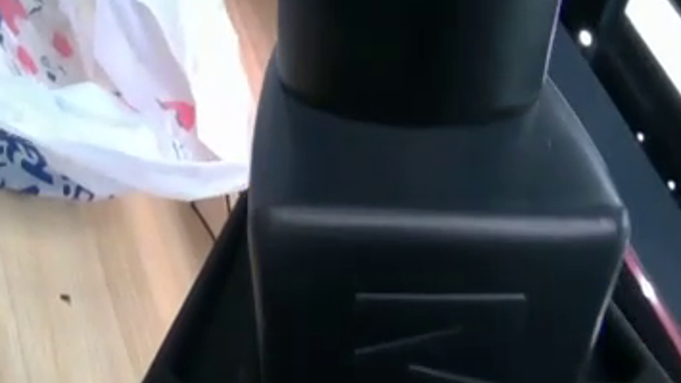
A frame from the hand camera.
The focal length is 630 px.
1. what's the real distance the bottle at pixel [426, 240] to the bag at pixel [54, 125]
In centimeters, please. Roughly is fine. Number only.
18
2. whats closer to the camera the bottle at pixel [426, 240] or the bag at pixel [54, 125]
bottle
3. State how much farther from the camera the spot at pixel [165, 8] is than the spot at pixel [355, 182]. In centimeters, please. Roughly is fine. Number only.
32
4. Report the depth value at the spot at pixel [344, 135]. In centimeters, please. Roughly is fine. Number only.
7
5. Quick check: how far is the spot at pixel [165, 8] from the spot at pixel [536, 100] (centimeters)? Roughly is fine. Number only.
34
